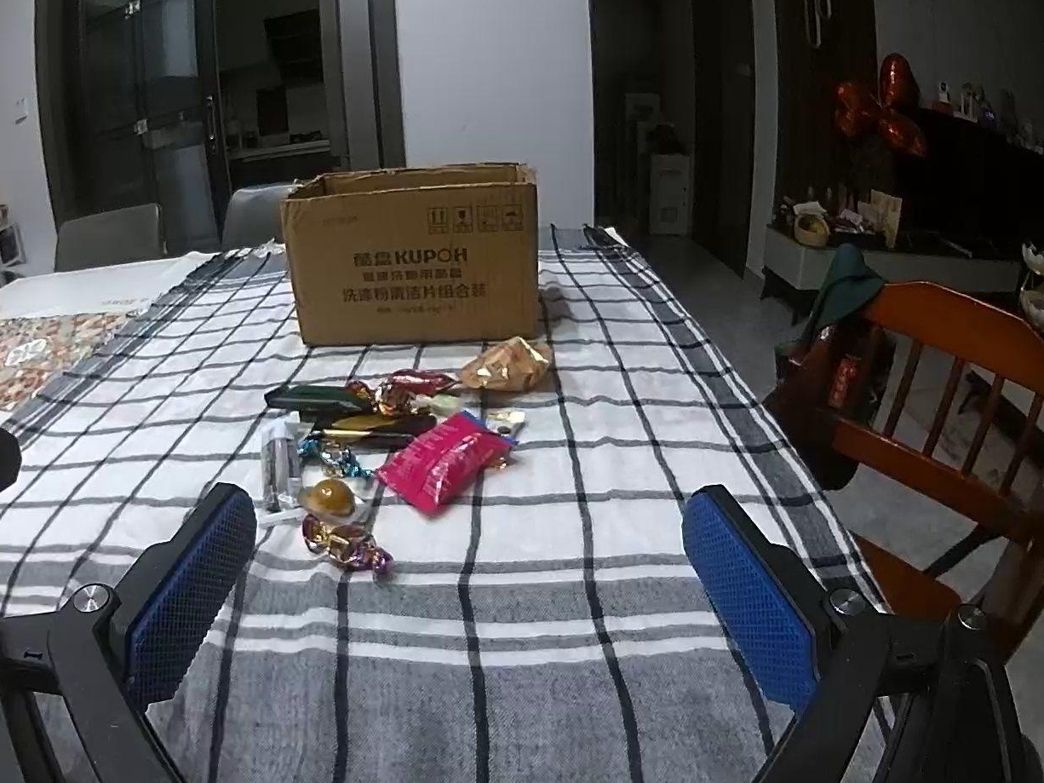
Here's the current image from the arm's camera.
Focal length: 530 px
<question>Moving the checked cloth at (547, 640) toward the foil-wrapped candy: is that a move to the left or to the right in this view?</question>
<answer>Left</answer>
<question>From where the camera sits, is the cardboard box at (415, 265) closer or farther than the foil-wrapped candy?</question>
<answer>Farther</answer>
<question>Given a maximum jaw aperture of 0.1 m, is the cardboard box at (415, 265) narrow enough to be grasped between the jaws? Return a boolean.</question>
<answer>False</answer>
